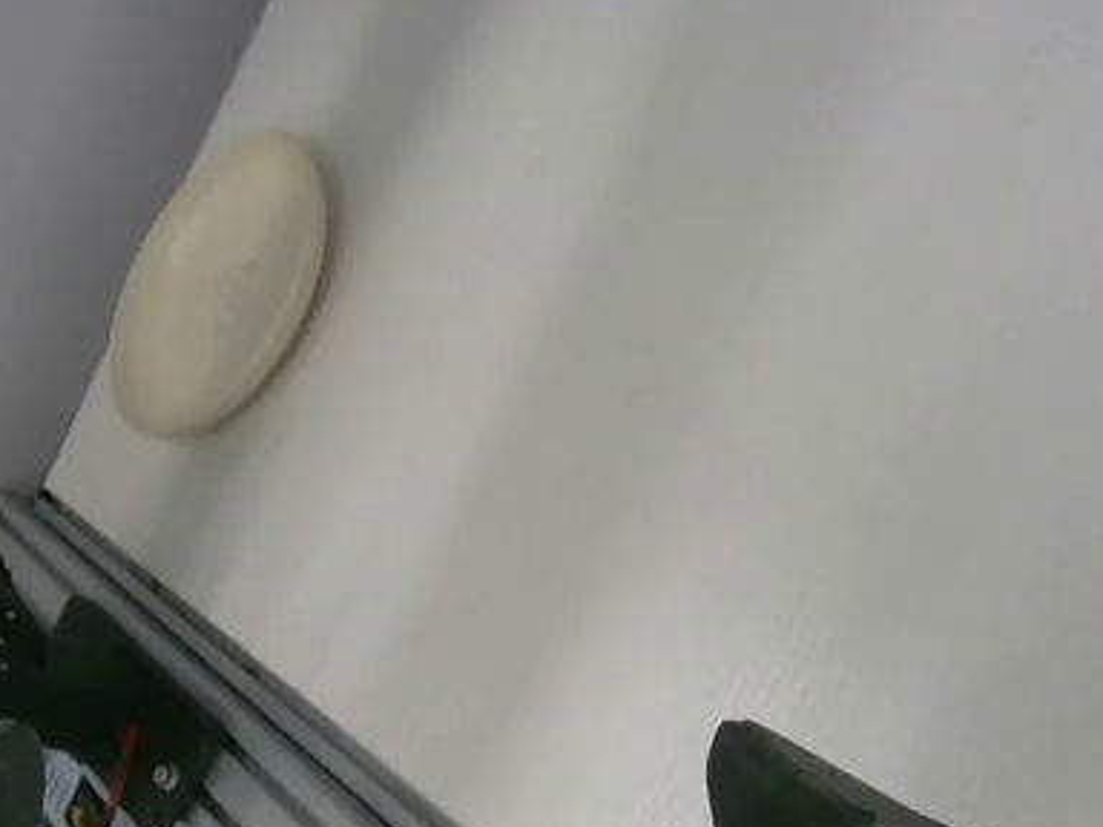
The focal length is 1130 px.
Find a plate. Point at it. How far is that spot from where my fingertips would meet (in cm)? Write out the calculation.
Where the fingertips would meet: at (373, 731), depth ~ 14.9 cm
Plate: at (222, 282), depth ~ 69.9 cm
Ahead = object depth - fingertip depth = 69.9 - 14.9 = 55.0 cm
Right of the fingertips ~ -10.8 cm
Down from the fingertips ~ -20.4 cm
Straight-line distance = sqrt(ahead**2 + right**2 + down**2) = sqrt(55.0**2 + (-10.8)**2 + (-20.4)**2) = 59.6 cm
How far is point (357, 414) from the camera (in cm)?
56.4
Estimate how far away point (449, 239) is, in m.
0.55
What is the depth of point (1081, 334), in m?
0.33
